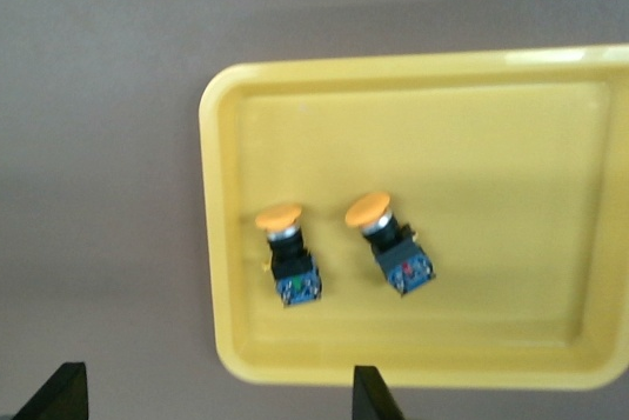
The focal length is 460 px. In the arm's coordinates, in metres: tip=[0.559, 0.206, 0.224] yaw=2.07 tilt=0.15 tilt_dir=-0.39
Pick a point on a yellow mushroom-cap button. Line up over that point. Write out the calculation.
Yellow mushroom-cap button: at (372, 206)
Spot straight below the gripper: (269, 233)
Gap right in the picture ≈ 0.079 m
Gap up in the picture ≈ 0.022 m
Picture right, in the arm's axes = (cos(yaw), sin(yaw)) = (cos(2.07), sin(2.07)) = (-0.479, 0.878)
Picture up, in the arm's axes = (-sin(yaw), cos(yaw)) = (-0.878, -0.479)
Move = gap right × picture right + gap up × picture up = 0.079 × (-0.479, 0.878) + 0.022 × (-0.878, -0.479) = (-0.057, 0.059) m
Goal = tip + move = (0.559, 0.206) + (-0.057, 0.059) = (0.502, 0.265) m
Length of the move = √((-0.057)² + 0.059²) = 0.082 m
Lined up before the move (within 0.02 m)? 0.082 ≥ 0.02, so no
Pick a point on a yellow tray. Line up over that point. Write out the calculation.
Yellow tray: at (496, 150)
Spot straight below the gripper: (269, 233)
Gap right in the picture ≈ 0.177 m
Gap up in the picture ≈ 0.063 m
Picture right, in the arm's axes = (cos(yaw), sin(yaw)) = (cos(2.07), sin(2.07)) = (-0.479, 0.878)
Picture up, in the arm's axes = (-sin(yaw), cos(yaw)) = (-0.878, -0.479)
Move = gap right × picture right + gap up × picture up = 0.177 × (-0.479, 0.878) + 0.063 × (-0.878, -0.479) = (-0.140, 0.125) m
Goal = tip + move = (0.559, 0.206) + (-0.140, 0.125) = (0.419, 0.331) m
Length of the move = √((-0.140)² + 0.125²) = 0.188 m
Lined up before the move (within 0.02 m)? 0.188 ≥ 0.02, so no
